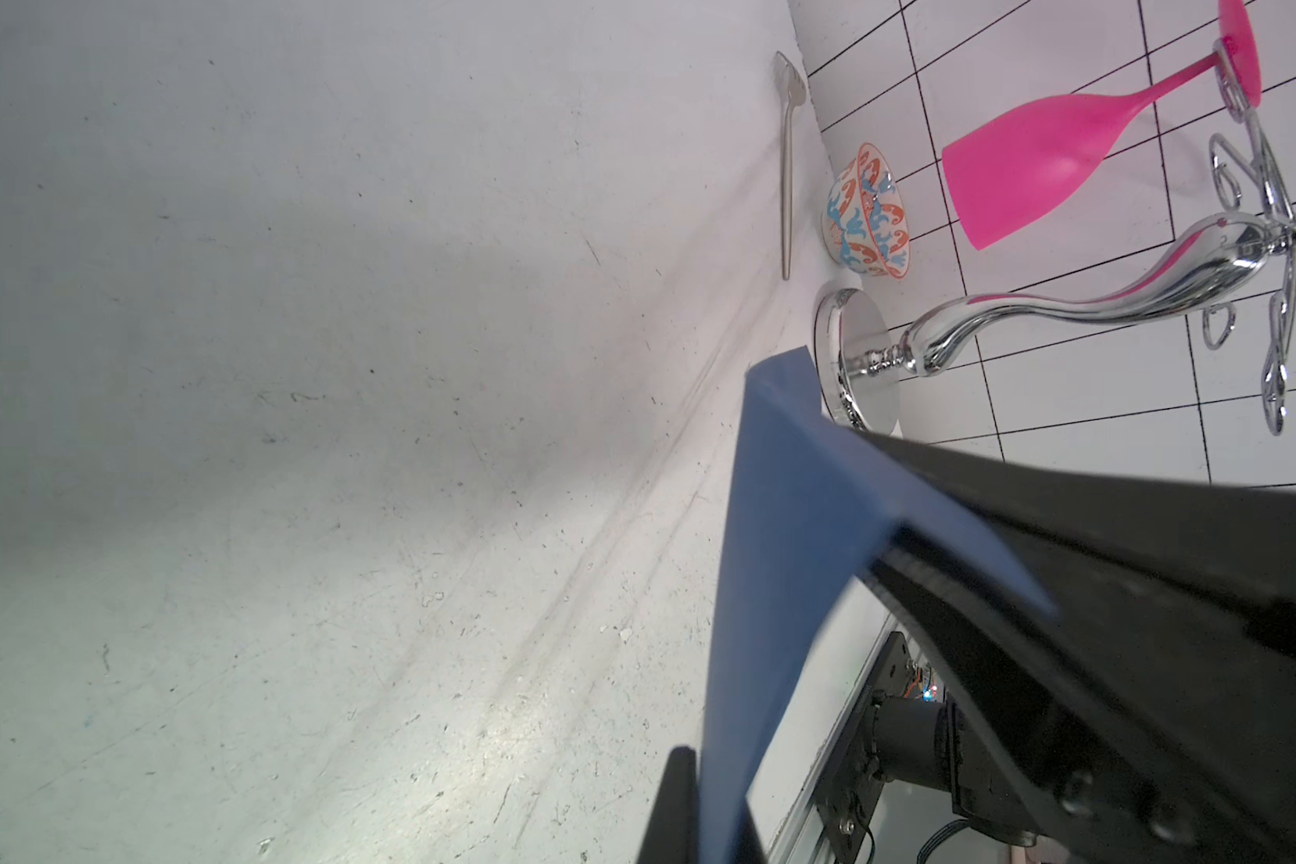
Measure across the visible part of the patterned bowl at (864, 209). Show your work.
Actual size ≈ 11.7 cm
Edges: (865, 273), (870, 144)
Size in the image = √((870 − 865)² + (273 − 144)²) = 129 px
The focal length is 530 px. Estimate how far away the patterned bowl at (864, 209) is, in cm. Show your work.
Depth = focal length × actual size / size in the image = 530 × 11.7 / 129 = 48.1 cm
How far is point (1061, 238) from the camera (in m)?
0.515
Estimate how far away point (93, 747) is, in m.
0.143
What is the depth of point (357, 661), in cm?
19.1
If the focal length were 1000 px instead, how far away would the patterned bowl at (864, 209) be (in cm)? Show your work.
Depth = focal length × actual size / size in the image = 1000 × 11.7 / 129 = 90.7 cm
